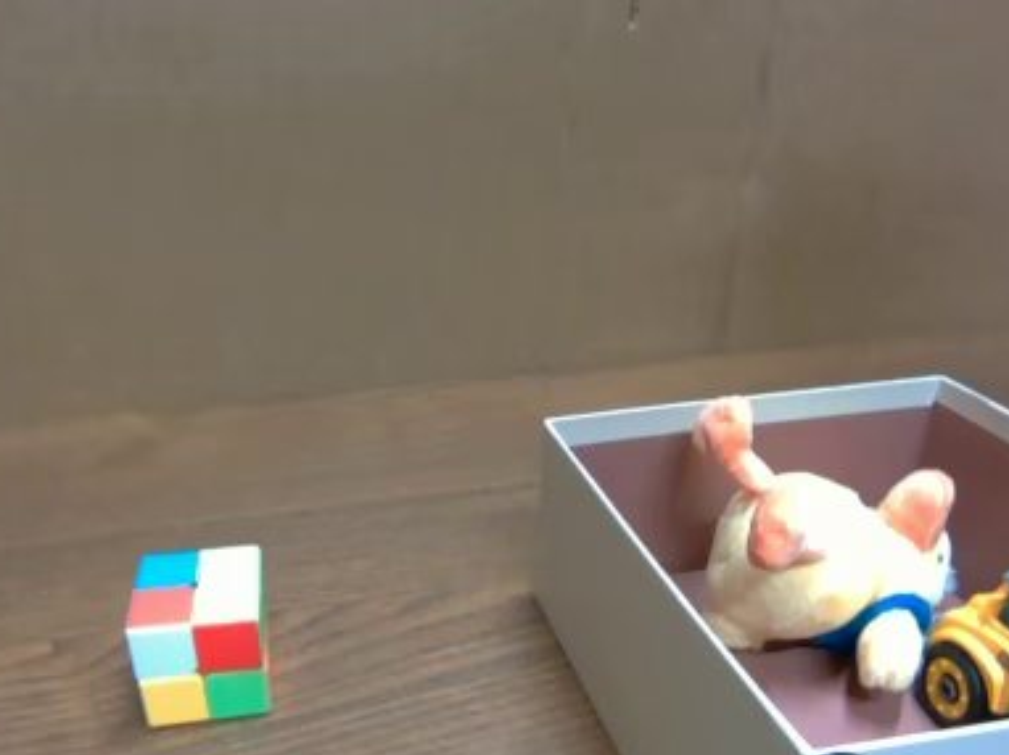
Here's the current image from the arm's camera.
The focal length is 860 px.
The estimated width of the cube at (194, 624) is 50 mm.
